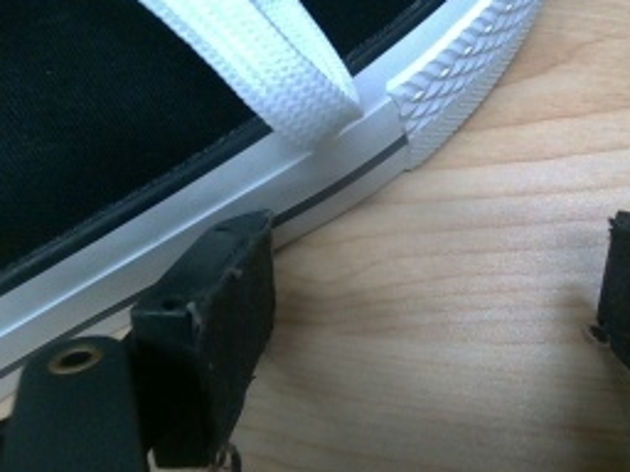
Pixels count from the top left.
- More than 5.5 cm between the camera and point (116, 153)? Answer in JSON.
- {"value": true}
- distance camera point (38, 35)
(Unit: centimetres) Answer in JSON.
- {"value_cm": 8.0}
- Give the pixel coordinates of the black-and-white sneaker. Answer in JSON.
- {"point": [50, 89]}
